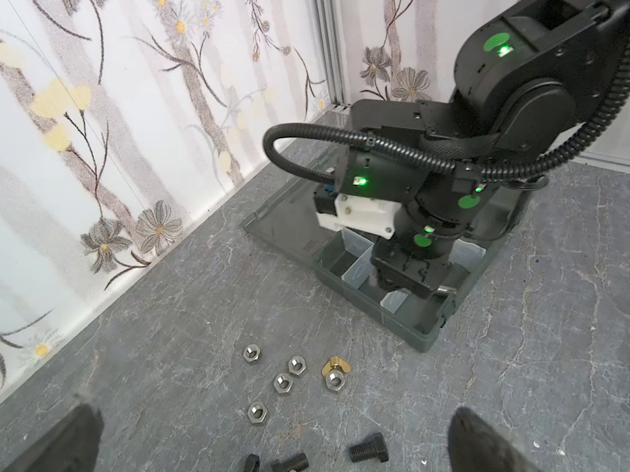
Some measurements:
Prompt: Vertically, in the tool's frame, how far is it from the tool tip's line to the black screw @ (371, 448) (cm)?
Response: 29.1 cm down

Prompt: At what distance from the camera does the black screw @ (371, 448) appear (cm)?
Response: 37.9 cm

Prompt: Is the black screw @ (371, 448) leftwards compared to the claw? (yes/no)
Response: No

